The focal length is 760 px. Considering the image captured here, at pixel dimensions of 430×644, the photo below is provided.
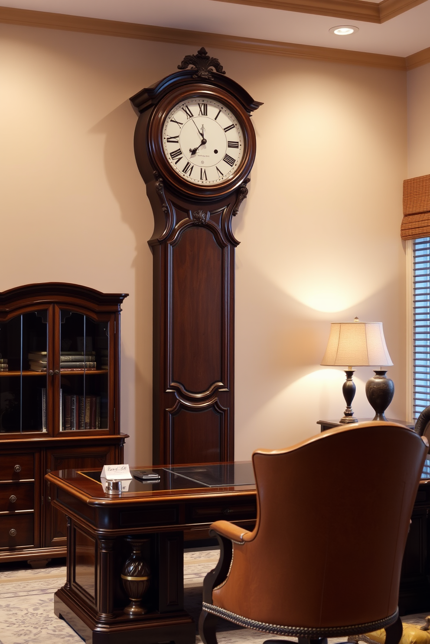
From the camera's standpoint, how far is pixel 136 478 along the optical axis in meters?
3.40

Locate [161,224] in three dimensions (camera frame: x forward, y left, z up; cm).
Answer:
(487, 35, 63)

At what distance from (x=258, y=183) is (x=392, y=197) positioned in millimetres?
1115

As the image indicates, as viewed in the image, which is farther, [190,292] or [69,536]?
[190,292]

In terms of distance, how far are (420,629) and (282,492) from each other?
1128 millimetres

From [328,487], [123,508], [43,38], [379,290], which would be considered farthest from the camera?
[379,290]

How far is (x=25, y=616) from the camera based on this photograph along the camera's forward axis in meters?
3.55

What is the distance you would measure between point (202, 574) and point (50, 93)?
120 inches

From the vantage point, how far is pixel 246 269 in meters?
5.21

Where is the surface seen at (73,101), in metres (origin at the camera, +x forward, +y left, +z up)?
(4.80, 0.90, 1.39)

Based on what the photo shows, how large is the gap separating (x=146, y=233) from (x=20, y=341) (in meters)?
1.13

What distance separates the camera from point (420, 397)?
5656 millimetres

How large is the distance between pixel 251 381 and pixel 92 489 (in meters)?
2.22

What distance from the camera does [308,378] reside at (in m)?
5.39

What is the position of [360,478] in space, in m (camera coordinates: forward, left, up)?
(2.43, -0.47, -0.50)

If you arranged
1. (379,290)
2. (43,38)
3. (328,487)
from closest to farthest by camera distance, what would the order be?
(328,487) < (43,38) < (379,290)

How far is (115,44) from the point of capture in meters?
4.91

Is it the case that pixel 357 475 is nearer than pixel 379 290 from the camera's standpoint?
Yes

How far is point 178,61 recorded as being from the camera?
5.05m

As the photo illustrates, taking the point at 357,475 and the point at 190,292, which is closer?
the point at 357,475

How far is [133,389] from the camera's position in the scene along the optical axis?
193 inches

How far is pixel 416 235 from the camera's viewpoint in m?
5.55

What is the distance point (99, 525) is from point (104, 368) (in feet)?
5.25
